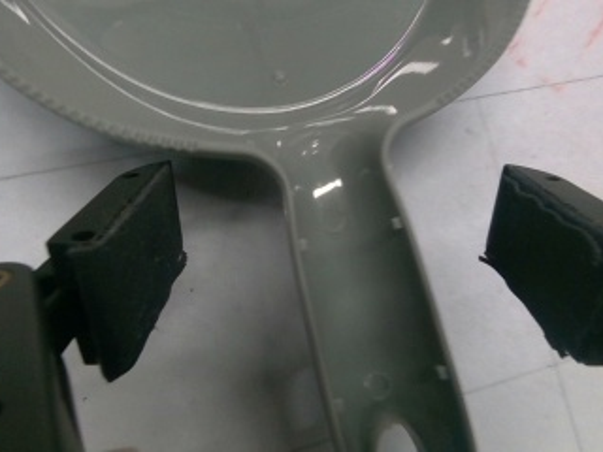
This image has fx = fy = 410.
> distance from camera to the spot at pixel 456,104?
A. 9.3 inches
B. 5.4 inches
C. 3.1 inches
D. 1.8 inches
B
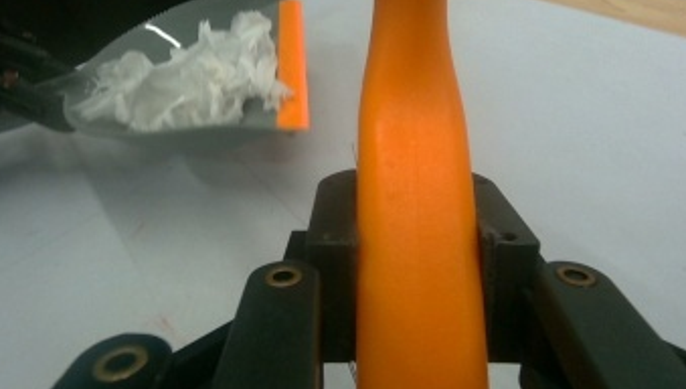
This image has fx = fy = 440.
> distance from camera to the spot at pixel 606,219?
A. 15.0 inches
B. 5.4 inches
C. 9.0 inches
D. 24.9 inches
C
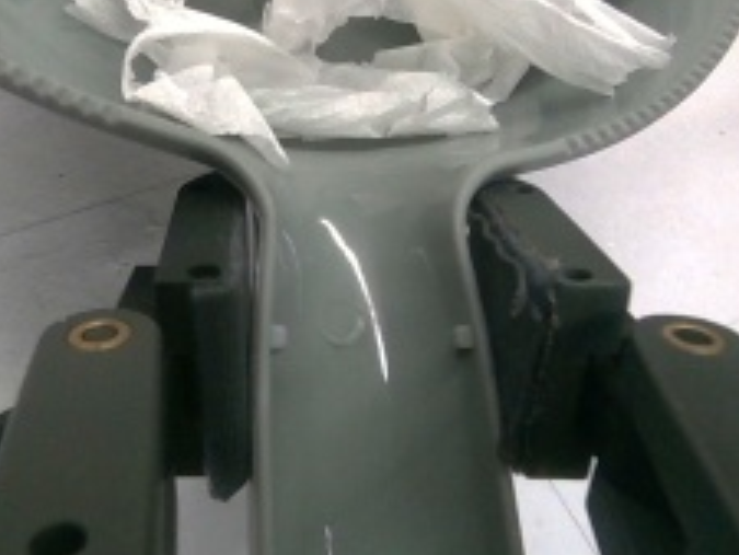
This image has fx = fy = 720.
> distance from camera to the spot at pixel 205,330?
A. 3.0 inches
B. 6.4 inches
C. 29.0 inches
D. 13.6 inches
A
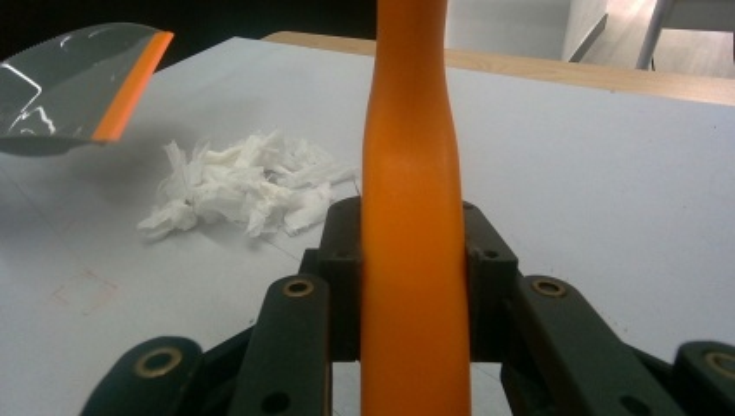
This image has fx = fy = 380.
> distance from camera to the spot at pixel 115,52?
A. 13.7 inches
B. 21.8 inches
A
